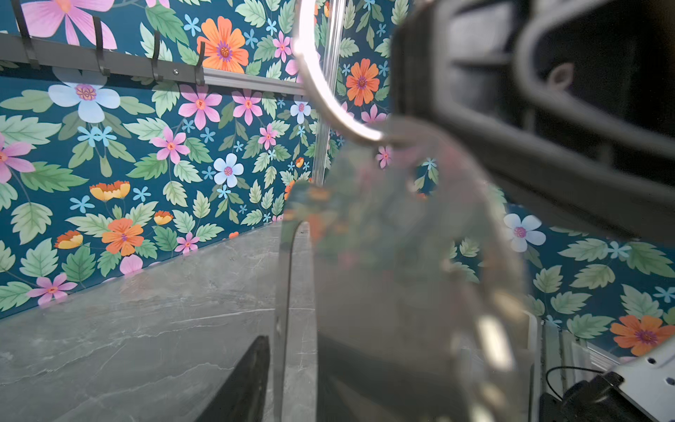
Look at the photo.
Taking pixel (264, 54) as the closer one, how much farther is pixel (376, 93)? Roughly is fine. Say it as you would aloud.
nine centimetres
Looking at this photo, what's the depth of pixel (273, 154)? Roughly is fine. Say it as you would aloud.
seventy-four centimetres
Can you tell if pixel (296, 406) is more than 64 centimetres away from the camera? Yes or no?
no
Find the depth of pixel (189, 52). Roughly is fine. Say it as you would aloud.
forty-nine centimetres
Can you tell how far pixel (308, 151) is from the camera? Roughly is fine. Say it as you would aloud.
eighty-five centimetres
